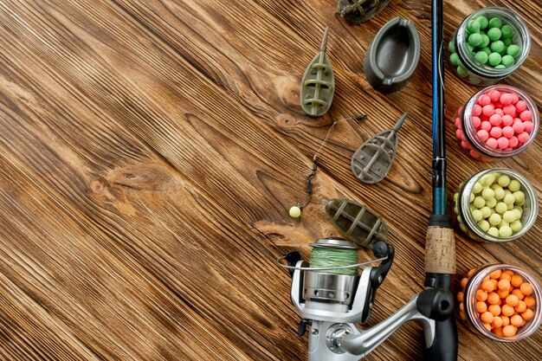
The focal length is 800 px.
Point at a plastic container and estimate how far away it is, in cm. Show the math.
Pixel: (475, 225)
Edges: (454, 211), (538, 201)
Size in pixels = √((538 - 454)² + (211 - 201)²) = 85 px
Physical size ≈ 6.6 cm
Distance = focal length · physical size / size in pixels = 800 · 6.6 / 85 = 62.1 cm
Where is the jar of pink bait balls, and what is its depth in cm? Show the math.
Pixel: (497, 123)
Edges: (457, 138), (536, 106)
Size in pixels = √((536 - 457)² + (138 - 106)²) = 85 px
Physical size ≈ 6.7 cm
Distance = focal length · physical size / size in pixels = 800 · 6.7 / 85 = 63.1 cm
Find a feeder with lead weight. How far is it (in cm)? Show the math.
Pixel: (318, 83)
Edges: (313, 116), (325, 28)
Size in pixels = √((325 - 313)² + (116 - 28)²) = 89 px
Physical size ≈ 7.3 cm
Distance = focal length · physical size / size in pixels = 800 · 7.3 / 89 = 65.6 cm
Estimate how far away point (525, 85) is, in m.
0.658
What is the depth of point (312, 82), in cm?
64.7
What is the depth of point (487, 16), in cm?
64.0
